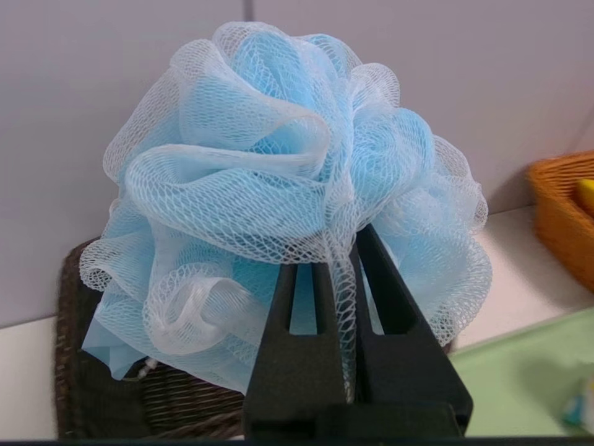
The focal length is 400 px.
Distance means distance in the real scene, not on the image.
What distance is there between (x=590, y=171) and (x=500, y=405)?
0.341m

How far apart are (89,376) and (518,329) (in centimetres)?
40.4

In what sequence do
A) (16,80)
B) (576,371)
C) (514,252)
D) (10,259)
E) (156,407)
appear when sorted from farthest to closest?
1. (514,252)
2. (576,371)
3. (10,259)
4. (156,407)
5. (16,80)

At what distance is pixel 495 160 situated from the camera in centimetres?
46.7

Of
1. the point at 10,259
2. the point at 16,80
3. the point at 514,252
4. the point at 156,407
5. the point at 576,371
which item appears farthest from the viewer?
the point at 514,252

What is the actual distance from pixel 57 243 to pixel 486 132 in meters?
0.440

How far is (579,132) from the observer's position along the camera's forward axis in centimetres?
48.0

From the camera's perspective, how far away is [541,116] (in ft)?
1.431

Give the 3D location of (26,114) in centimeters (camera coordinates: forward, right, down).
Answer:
(27.2, -18.6, -7.5)

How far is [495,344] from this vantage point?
0.406 meters

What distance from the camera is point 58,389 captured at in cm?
26.7

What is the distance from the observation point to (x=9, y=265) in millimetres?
357

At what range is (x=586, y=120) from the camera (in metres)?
0.468

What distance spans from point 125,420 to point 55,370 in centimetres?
6.5

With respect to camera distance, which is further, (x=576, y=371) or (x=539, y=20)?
(x=576, y=371)

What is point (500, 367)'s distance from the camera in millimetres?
392

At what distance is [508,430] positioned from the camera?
351mm

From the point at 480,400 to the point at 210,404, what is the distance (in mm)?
247

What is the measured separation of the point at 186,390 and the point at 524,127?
0.440 m

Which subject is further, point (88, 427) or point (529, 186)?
point (529, 186)

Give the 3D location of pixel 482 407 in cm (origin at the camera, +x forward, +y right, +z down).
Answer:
(36.4, 17.2, 17.1)

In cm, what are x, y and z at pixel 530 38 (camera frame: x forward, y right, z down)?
(35.9, 21.2, -16.7)

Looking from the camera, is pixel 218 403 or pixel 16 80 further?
pixel 218 403
